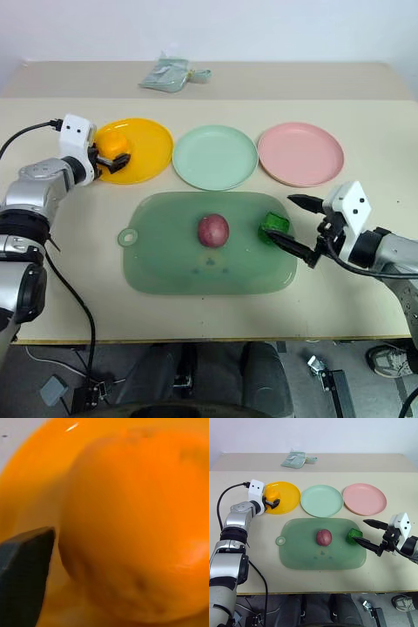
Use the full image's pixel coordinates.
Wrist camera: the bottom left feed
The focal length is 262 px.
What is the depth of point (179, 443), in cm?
8.7
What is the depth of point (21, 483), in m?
0.15
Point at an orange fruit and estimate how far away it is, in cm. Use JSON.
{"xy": [156, 525], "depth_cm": 7.2}
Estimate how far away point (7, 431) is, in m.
0.20
